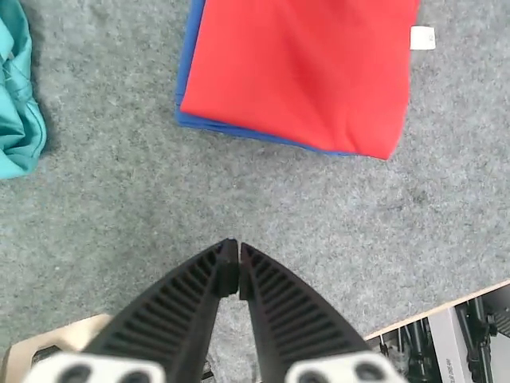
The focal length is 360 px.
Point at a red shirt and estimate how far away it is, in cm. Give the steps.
Pixel: (303, 65)
Edges: (196, 49), (408, 80)
Apparent size = √((408 − 196)² + (80 − 49)²) = 214 px
True size ≈ 13.3 cm
Depth = focal length × true size ÷ apparent size = 360 × 13.3 ÷ 214 = 22.4 cm
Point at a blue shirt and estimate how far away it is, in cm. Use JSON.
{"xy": [186, 62], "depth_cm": 22.5}
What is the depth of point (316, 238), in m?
0.286
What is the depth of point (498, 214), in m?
0.315
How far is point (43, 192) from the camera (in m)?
0.243
